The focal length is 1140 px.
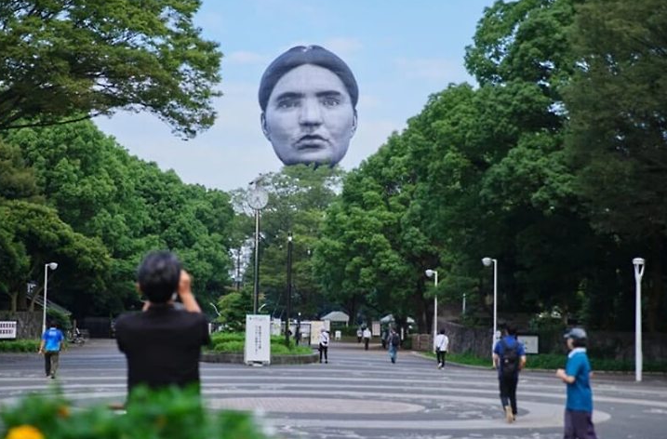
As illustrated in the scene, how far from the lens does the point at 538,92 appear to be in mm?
40637

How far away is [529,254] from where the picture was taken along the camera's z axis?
4183 centimetres

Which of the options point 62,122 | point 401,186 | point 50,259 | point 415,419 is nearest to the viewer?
point 415,419

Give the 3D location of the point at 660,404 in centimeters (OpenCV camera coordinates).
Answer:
(679, 383, 2377)

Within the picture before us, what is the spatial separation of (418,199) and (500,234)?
15.2m

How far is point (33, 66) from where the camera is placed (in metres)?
26.9

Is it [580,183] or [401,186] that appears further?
[401,186]

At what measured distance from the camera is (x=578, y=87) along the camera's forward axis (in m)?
34.8

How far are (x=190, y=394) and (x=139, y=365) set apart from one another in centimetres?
217

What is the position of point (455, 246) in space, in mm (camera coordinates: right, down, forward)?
(5172, 1165, 48577)

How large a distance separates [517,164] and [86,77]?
52.9 ft

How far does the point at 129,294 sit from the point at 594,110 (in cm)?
4678

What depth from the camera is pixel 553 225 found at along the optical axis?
136 ft

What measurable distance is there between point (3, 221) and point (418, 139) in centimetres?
1942

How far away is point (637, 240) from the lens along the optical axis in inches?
1553

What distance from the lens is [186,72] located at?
31.0m

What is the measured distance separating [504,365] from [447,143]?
1088 inches

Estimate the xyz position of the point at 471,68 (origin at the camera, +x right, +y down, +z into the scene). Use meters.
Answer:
(5.41, -5.94, 44.97)

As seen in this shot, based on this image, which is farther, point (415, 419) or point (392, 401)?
point (392, 401)

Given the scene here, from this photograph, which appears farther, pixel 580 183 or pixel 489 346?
pixel 489 346

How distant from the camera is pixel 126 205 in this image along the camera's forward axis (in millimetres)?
72355

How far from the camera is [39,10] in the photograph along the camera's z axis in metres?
27.9

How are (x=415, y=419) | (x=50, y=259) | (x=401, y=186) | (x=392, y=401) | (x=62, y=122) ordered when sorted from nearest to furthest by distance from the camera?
1. (x=415, y=419)
2. (x=392, y=401)
3. (x=62, y=122)
4. (x=50, y=259)
5. (x=401, y=186)
